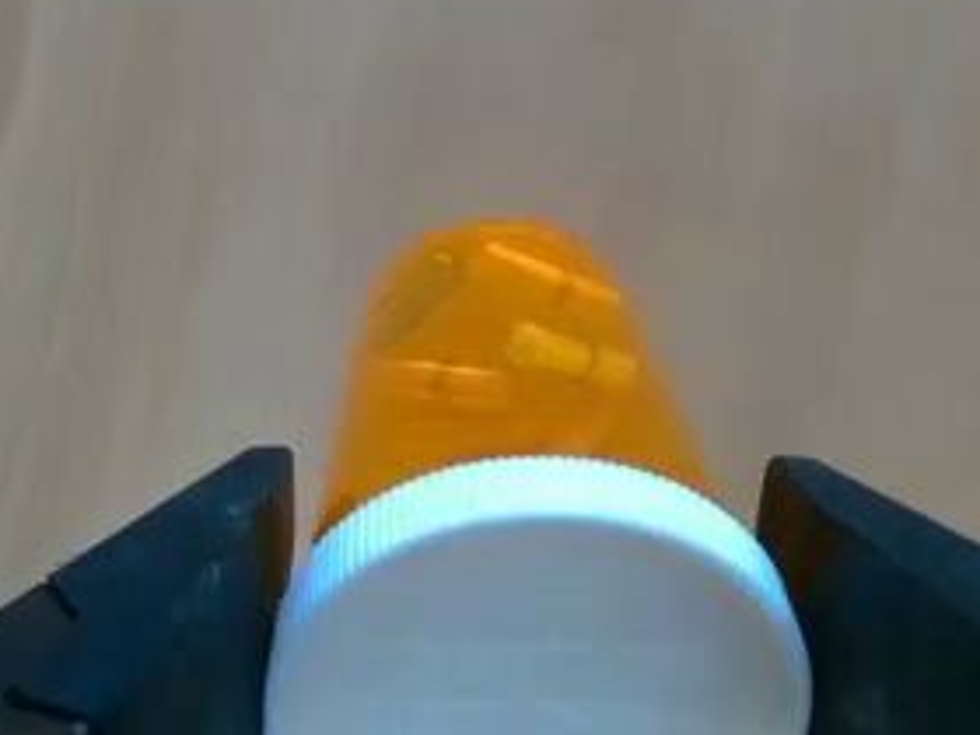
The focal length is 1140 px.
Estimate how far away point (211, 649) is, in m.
0.08
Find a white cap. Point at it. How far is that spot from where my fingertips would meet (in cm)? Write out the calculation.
Where the fingertips would meet: pixel (538, 510), depth ≈ 11.0 cm
White cap: pixel (544, 673), depth ≈ 8.9 cm
Ahead = object depth - fingertip depth = 8.9 - 11.0 = -2.1 cm
Right of the fingertips ≈ -0.1 cm
Down from the fingertips ≈ 0.9 cm
Total distance = √(ahead² + right² + down²) = √((-2.1)² + (-0.1)² + 0.9²) = 2.3 cm
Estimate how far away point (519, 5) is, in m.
0.18
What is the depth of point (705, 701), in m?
0.09
